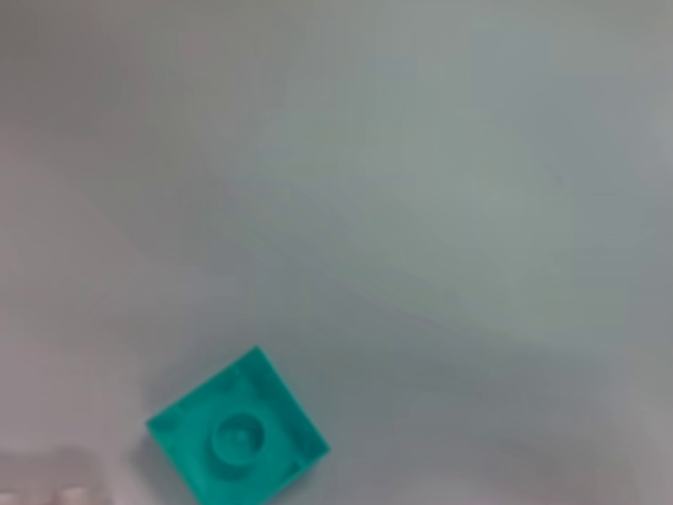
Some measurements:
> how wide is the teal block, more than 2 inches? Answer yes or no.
no
